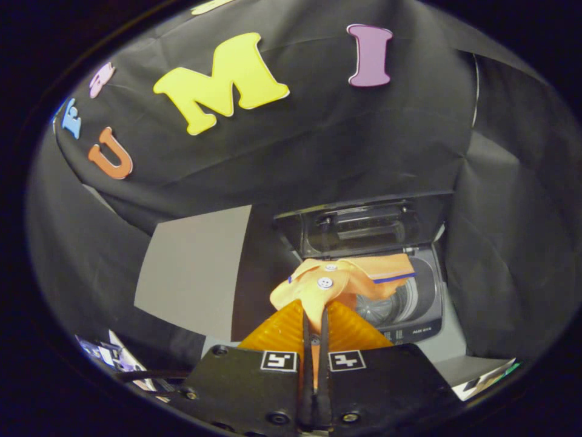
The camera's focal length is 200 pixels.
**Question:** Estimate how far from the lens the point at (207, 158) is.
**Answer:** 628 mm

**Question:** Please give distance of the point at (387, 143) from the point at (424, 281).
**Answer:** 566 mm

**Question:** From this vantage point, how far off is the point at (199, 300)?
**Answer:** 295 mm

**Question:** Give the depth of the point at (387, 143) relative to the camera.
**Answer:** 618 mm

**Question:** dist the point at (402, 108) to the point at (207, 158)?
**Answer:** 702 mm

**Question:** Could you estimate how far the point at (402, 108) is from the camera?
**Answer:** 470 mm

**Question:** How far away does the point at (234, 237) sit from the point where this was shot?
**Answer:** 362 mm

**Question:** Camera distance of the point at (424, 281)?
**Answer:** 387 mm

